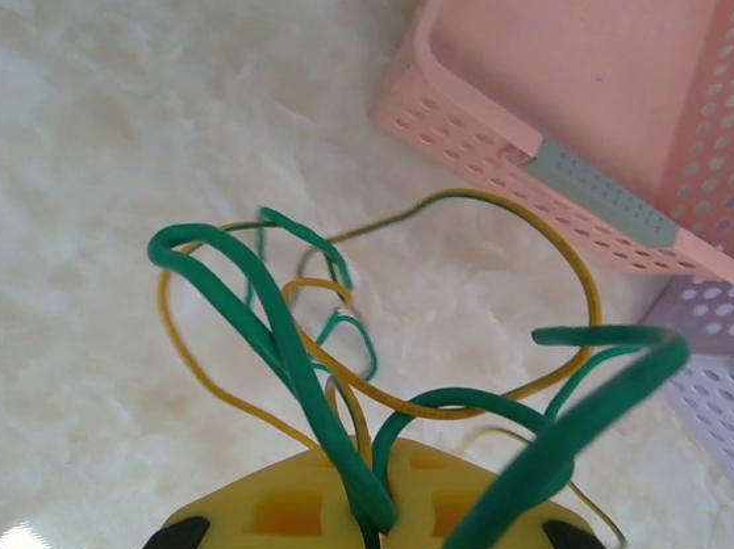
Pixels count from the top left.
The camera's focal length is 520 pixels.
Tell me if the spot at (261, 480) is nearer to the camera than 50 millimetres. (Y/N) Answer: N
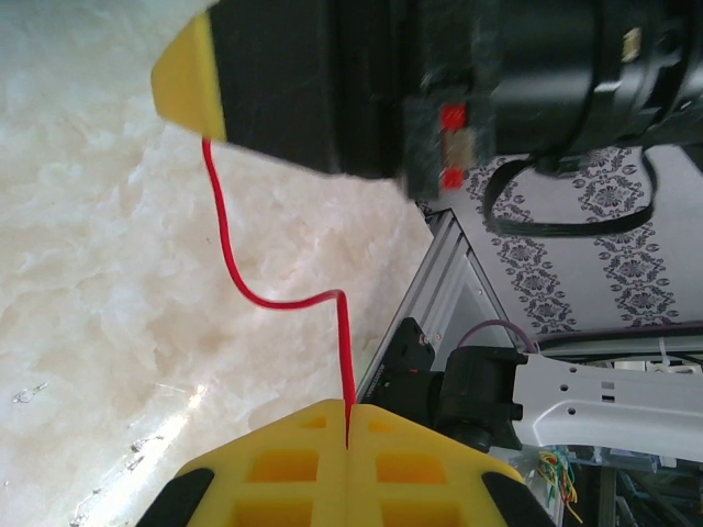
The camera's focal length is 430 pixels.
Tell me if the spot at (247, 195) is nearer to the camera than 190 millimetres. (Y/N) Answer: N
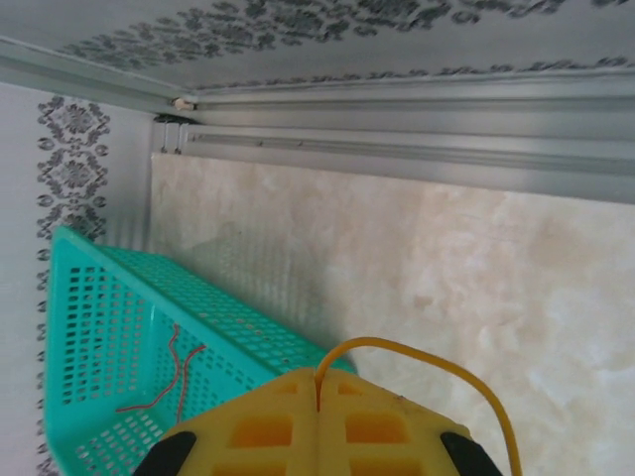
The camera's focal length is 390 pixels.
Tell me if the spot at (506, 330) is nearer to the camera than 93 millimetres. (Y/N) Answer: N
